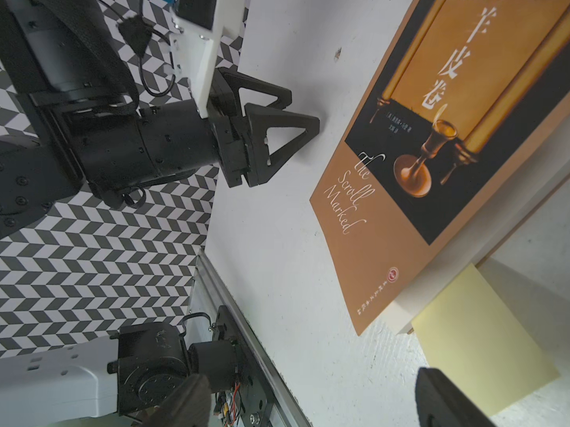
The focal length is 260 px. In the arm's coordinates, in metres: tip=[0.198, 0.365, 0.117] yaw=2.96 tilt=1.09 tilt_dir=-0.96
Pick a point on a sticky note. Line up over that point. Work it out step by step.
Sticky note: at (476, 341)
Spot straight below the gripper: (285, 378)
Gap right in the picture ≈ 0.024 m
Gap up in the picture ≈ 0.004 m
Picture right, in the arm's axes = (cos(yaw), sin(yaw)) = (cos(2.96), sin(2.96)) = (-0.984, 0.181)
Picture up, in the arm's axes = (-sin(yaw), cos(yaw)) = (-0.181, -0.984)
Move = gap right × picture right + gap up × picture up = 0.024 × (-0.984, 0.181) + 0.004 × (-0.181, -0.984) = (-0.024, 0.000) m
Target = tip + move = (0.198, 0.365) + (-0.024, 0.000) = (0.174, 0.365) m
Length of the move = √((-0.024)² + 0.000²) = 0.024 m
Lined up to begin with (within 0.02 m)? 0.024 ≥ 0.02, so no
